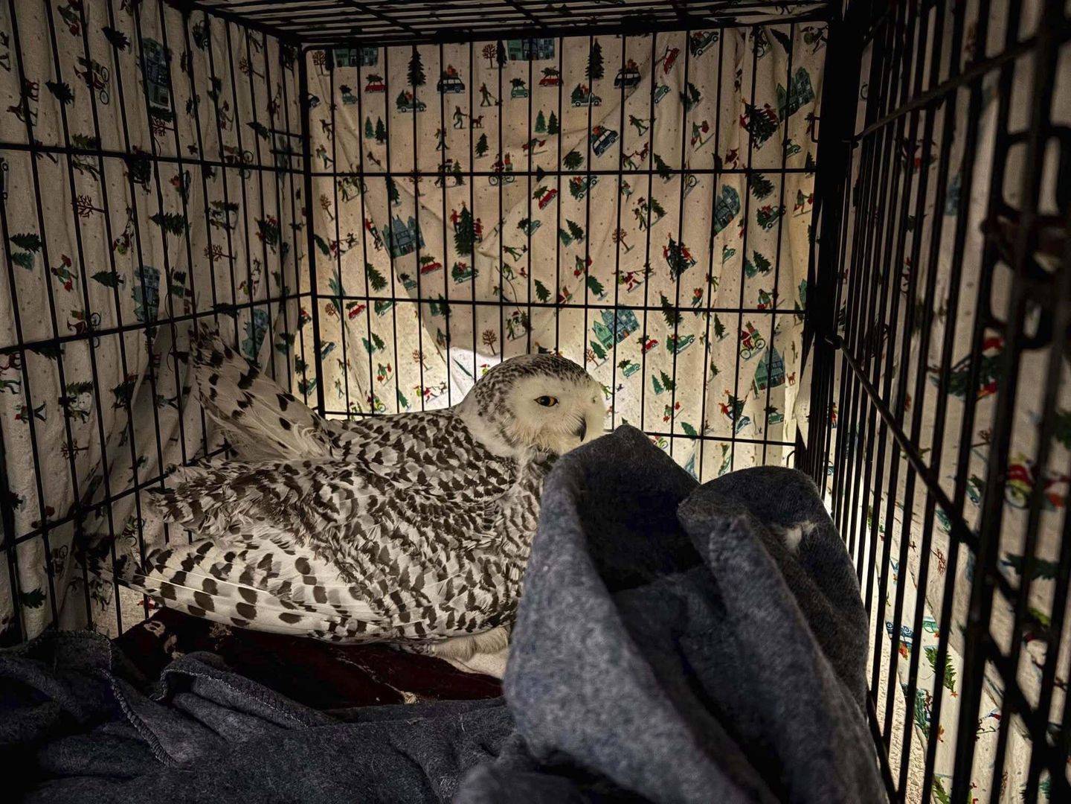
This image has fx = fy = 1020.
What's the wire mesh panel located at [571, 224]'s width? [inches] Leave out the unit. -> 25.2
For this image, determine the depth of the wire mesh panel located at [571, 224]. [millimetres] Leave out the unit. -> 1306
